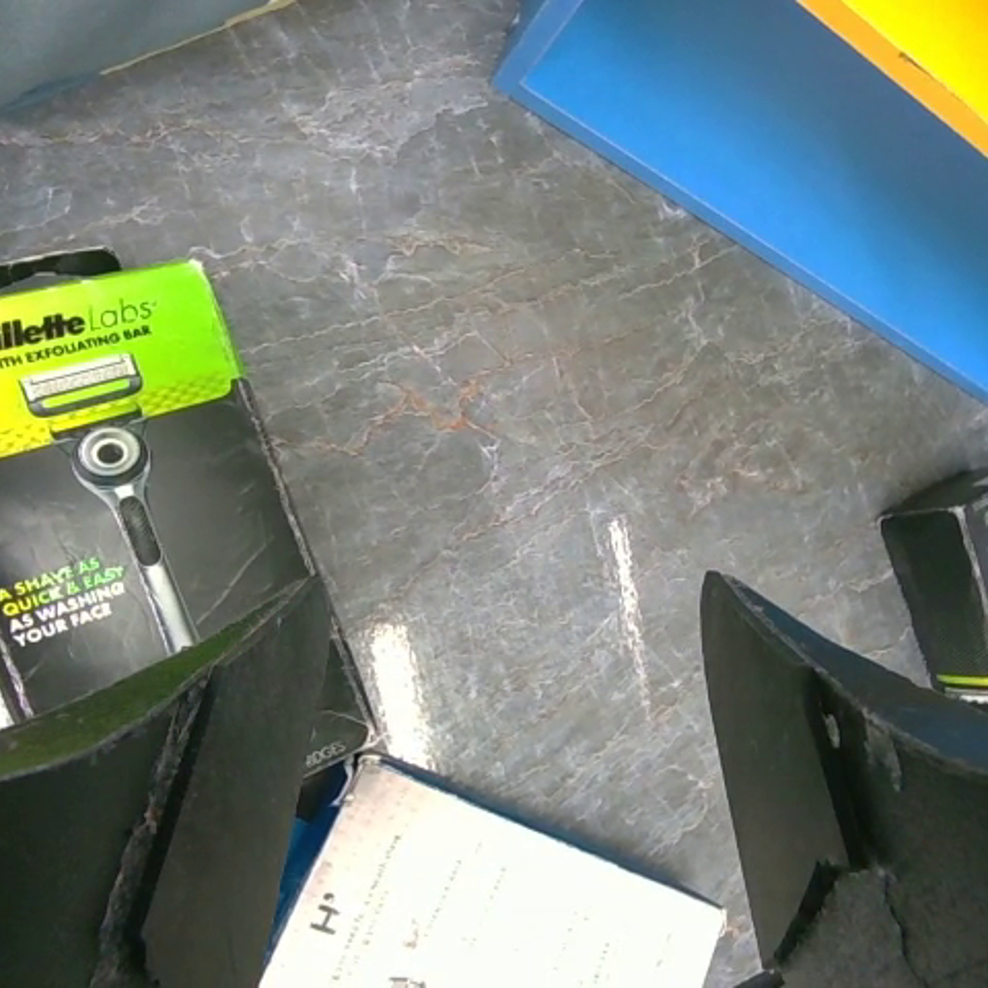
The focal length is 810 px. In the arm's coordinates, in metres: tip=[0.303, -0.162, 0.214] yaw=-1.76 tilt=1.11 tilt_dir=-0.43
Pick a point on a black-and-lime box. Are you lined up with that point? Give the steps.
Black-and-lime box: pixel (87, 443)
Going straight down, the gripper lands at: (307, 623)
Gap right in the picture: about -0.083 m
Gap up in the picture: about 0.055 m
Picture right, in the arm's axes = (cos(yaw), sin(yaw)) = (cos(-1.76), sin(-1.76)) = (-0.188, -0.982)
Picture up, in the arm's axes = (-sin(yaw), cos(yaw)) = (0.982, -0.188)
Move = gap right * picture right + gap up * picture up = -0.083 * (-0.188, -0.982) + 0.055 * (0.982, -0.188) = (0.070, 0.071) m
New position = tip + move = (0.303, -0.162) + (0.070, 0.071) = (0.373, -0.091) m
Length of the move = sqrt(0.070^2 + 0.071^2) = 0.100 m
Lined up (within 0.02 m)? 0.100 >= 0.02, so no
